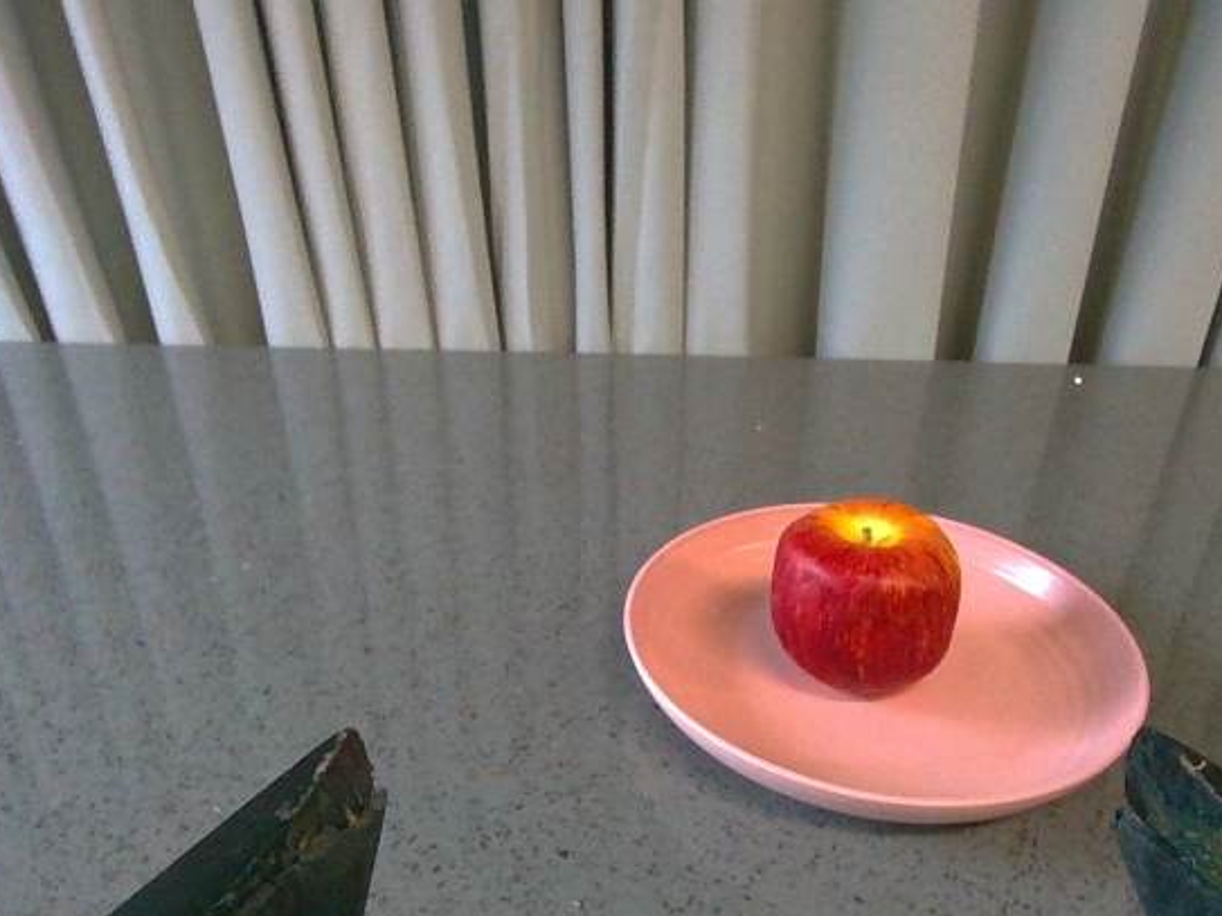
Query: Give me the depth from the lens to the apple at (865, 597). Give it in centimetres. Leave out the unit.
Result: 30.3
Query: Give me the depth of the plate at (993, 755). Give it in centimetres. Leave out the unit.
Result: 31.3
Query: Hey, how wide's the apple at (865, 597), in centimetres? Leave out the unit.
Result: 6.6
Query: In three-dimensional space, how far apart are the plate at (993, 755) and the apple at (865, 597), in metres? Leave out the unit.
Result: 0.074
